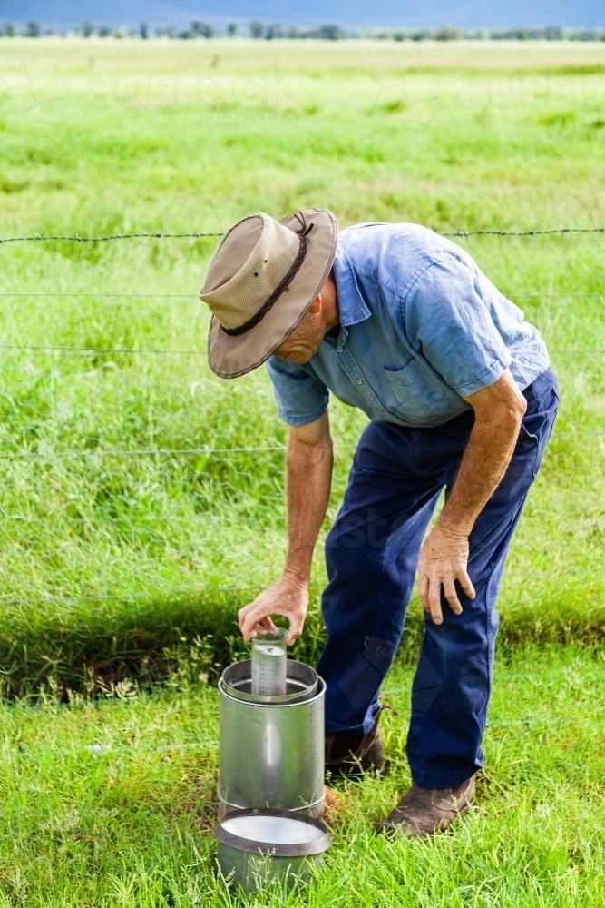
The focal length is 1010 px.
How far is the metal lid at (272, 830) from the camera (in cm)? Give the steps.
Edges: (217, 824), (331, 842)
Real span: about 29.0 cm
Span in pixels = sqrt((331 - 217)^2 + (842 - 824)^2) = 115 px
Distance = focal length * real span / span in pixels = 1010 * 29.0 / 115 = 254.7 cm
